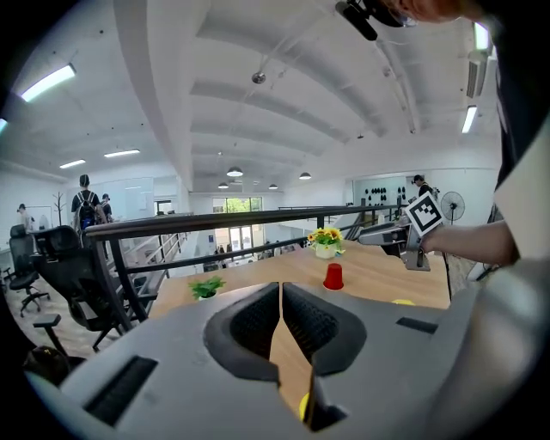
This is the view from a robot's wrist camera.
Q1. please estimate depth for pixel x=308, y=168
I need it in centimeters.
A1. 621.8cm

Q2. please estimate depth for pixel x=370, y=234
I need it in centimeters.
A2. 25.8cm

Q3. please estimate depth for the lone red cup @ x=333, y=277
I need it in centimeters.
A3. 40.2cm

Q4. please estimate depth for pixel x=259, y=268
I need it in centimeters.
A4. 59.6cm

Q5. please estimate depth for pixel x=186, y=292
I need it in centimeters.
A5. 38.1cm

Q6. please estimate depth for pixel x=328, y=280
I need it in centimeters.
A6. 41.2cm

